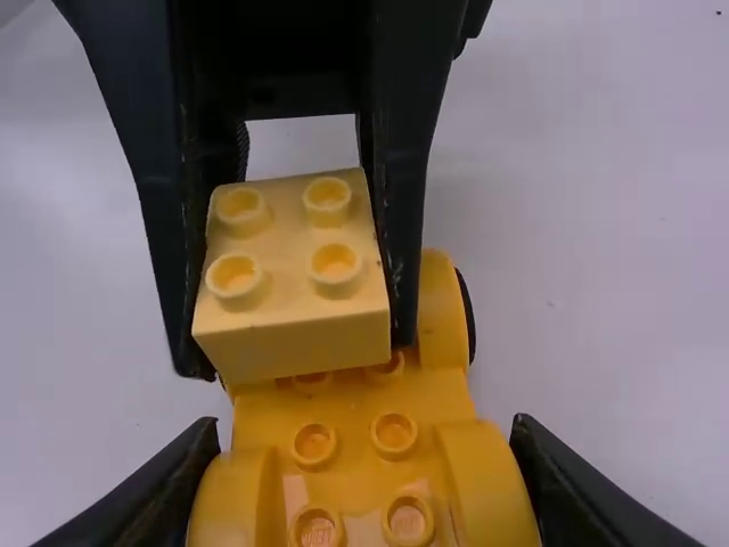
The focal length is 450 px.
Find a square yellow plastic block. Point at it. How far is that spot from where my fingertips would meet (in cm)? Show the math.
Where the fingertips would meet: at (369, 442), depth ≈ 9.5 cm
Square yellow plastic block: at (292, 296), depth ≈ 7.8 cm
Forward = object depth - fingertip depth = 7.8 - 9.5 = -1.7 cm
Right of the fingertips ≈ -1.3 cm
Down from the fingertips ≈ -3.2 cm
Distance = √(forward² + right² + down²) = √((-1.7)² + (-1.3)² + (-3.2)²) = 3.8 cm
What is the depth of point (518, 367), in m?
0.122
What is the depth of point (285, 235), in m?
0.084
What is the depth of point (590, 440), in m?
0.107
